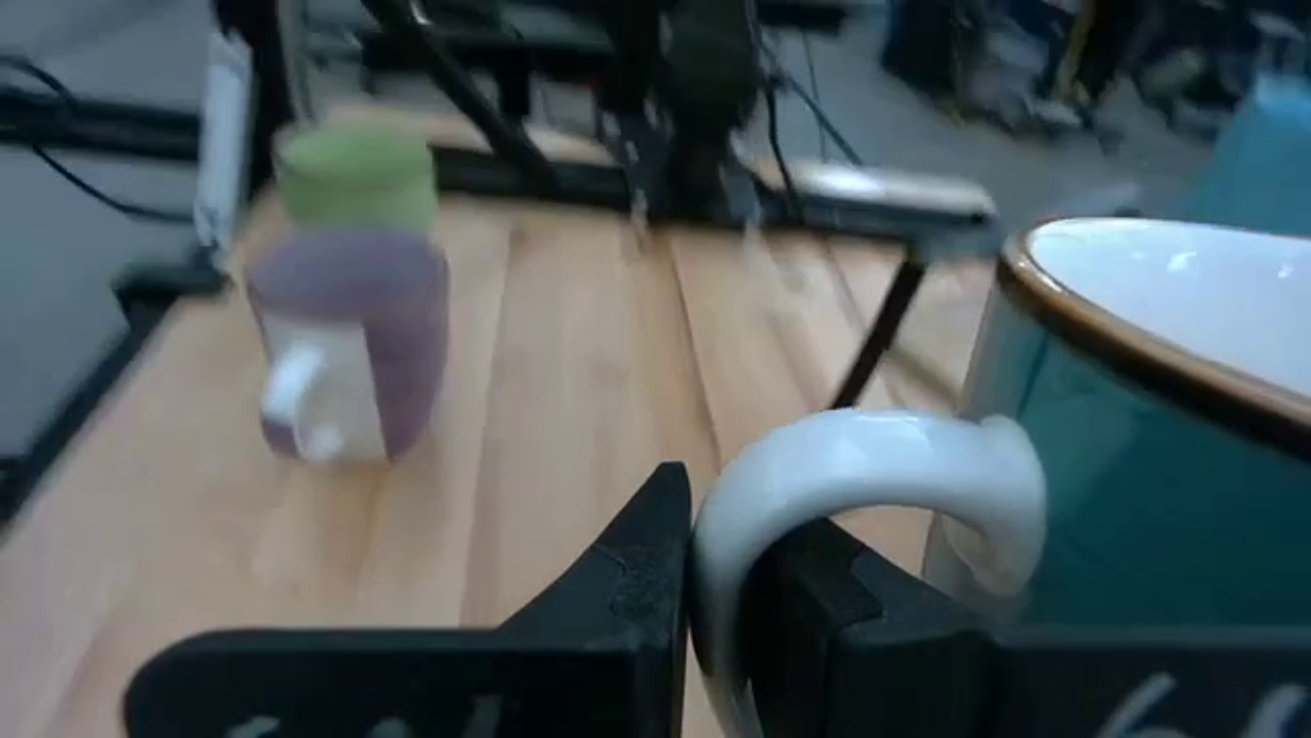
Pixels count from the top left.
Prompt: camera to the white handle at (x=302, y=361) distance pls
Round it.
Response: 28 cm

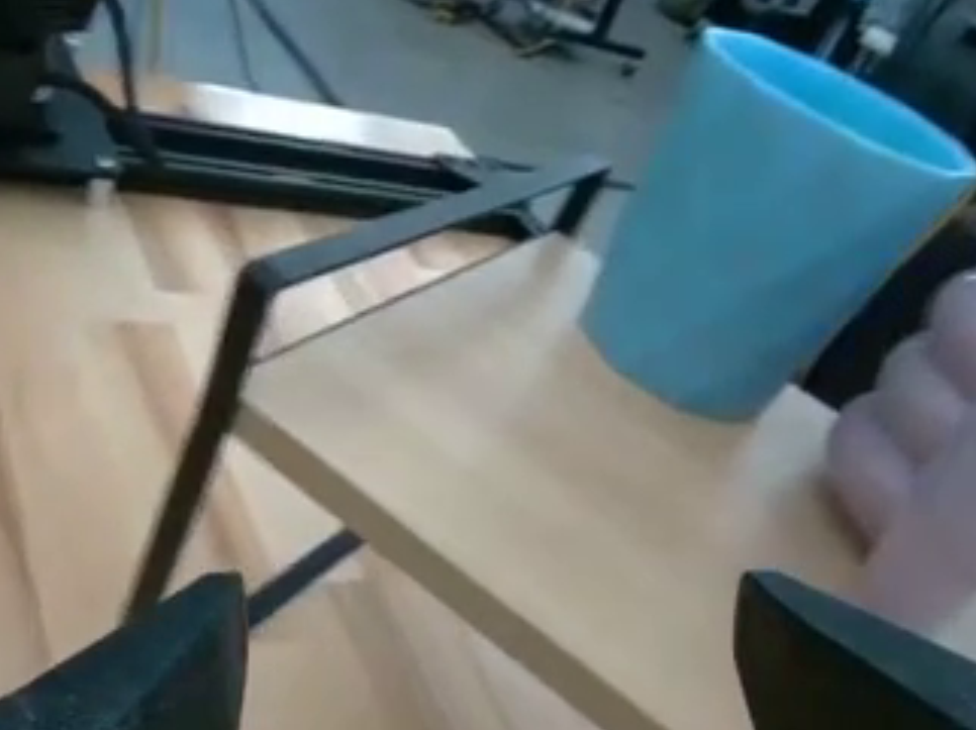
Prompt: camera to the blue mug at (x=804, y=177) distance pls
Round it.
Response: 26 cm

